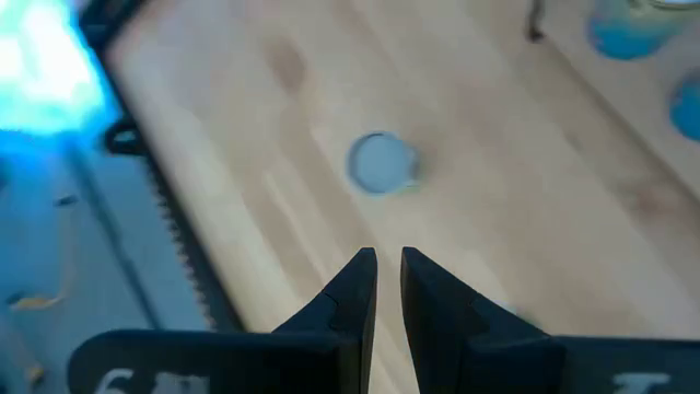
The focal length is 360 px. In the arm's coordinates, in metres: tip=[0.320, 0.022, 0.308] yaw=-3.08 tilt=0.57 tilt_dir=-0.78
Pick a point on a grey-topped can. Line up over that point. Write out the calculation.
Grey-topped can: pixel (381, 163)
Where the gripper would land: (474, 235)
Error right in the picture ≈ -0.083 m
Error up in the picture ≈ 0.074 m
Picture right, in the arm's axes = (cos(yaw), sin(yaw)) = (cos(-3.08), sin(-3.08)) = (-0.998, -0.062)
Picture up, in the arm's axes = (-sin(yaw), cos(yaw)) = (0.062, -0.998)
Move = error right × picture right + error up × picture up = -0.083 × (-0.998, -0.062) + 0.074 × (0.062, -0.998) = (0.087, -0.069) m
New position = tip + move = (0.320, 0.022) + (0.087, -0.069) = (0.407, -0.047) m
Distance to move = √(0.087² + (-0.069)²) = 0.111 m
Already lined up (within 0.02 m)? 0.111 ≥ 0.02, so no
